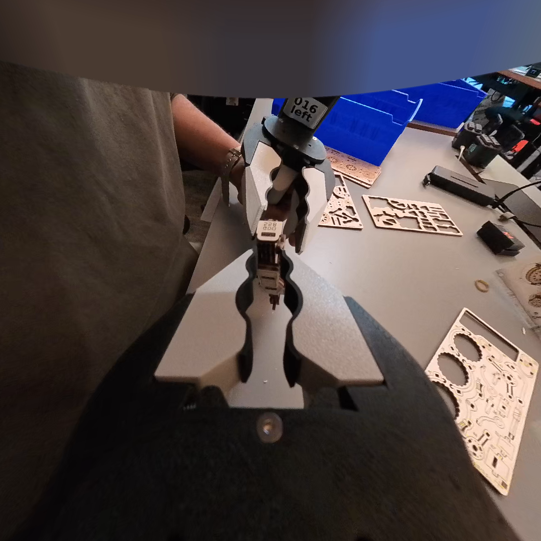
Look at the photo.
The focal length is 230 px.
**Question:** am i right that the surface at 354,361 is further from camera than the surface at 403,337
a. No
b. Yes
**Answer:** a

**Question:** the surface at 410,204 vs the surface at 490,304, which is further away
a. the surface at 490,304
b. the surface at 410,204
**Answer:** b

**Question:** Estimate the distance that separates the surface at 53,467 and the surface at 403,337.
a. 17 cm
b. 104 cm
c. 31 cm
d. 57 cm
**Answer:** c

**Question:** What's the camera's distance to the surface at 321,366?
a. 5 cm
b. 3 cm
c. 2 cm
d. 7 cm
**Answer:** d

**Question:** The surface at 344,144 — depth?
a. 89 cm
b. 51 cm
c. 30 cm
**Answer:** b

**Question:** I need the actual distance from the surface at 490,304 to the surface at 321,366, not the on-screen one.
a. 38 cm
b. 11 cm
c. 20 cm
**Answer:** a

